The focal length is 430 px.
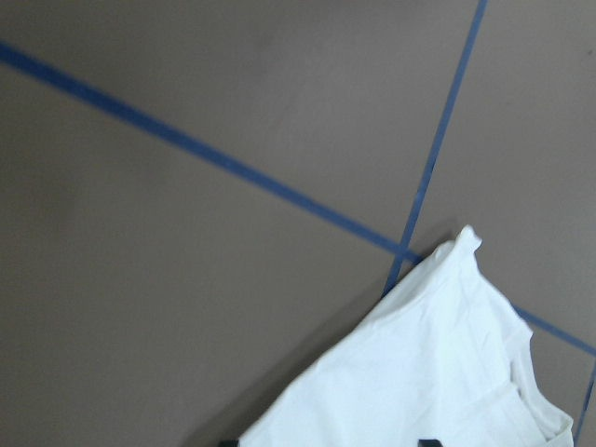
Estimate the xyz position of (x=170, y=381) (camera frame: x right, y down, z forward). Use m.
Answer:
(-0.078, 0.095, 0.264)

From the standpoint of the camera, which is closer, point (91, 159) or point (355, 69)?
point (91, 159)

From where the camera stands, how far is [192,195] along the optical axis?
26.6cm

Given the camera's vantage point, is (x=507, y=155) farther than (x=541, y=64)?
No

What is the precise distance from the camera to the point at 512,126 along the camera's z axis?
44.0cm

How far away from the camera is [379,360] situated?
0.337 m

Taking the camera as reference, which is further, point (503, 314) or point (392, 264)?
point (503, 314)

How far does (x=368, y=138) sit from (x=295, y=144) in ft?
0.223

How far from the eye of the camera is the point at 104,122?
24.1 cm

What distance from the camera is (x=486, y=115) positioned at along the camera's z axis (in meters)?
0.418

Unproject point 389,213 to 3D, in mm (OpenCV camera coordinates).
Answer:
(74, -10, 354)

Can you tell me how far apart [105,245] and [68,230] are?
0.81 inches

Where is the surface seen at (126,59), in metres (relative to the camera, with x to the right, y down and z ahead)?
(-0.098, -0.095, 0.246)

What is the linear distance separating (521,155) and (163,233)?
1.229 feet

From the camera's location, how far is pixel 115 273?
24.5cm

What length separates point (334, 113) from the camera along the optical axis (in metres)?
0.322

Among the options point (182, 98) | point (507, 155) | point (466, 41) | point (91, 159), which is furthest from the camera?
point (507, 155)

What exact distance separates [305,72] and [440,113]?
0.465ft

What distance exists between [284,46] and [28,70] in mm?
157

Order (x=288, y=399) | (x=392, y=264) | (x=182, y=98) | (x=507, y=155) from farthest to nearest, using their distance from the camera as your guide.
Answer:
(x=507, y=155) → (x=392, y=264) → (x=288, y=399) → (x=182, y=98)

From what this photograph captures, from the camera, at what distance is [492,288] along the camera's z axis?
1.339 feet

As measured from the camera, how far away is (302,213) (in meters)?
0.309

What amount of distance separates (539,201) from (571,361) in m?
0.206
